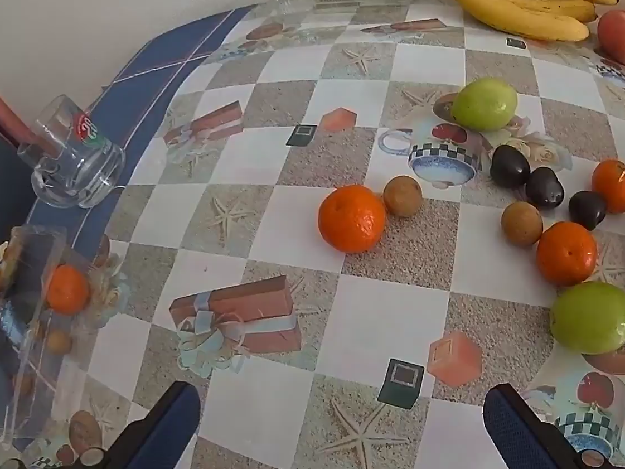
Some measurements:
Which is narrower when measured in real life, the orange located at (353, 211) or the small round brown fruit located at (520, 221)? small round brown fruit
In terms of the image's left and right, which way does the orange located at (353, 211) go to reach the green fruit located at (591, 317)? right
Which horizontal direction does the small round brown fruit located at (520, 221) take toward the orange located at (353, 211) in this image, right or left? left
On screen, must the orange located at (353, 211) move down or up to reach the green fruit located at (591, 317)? down
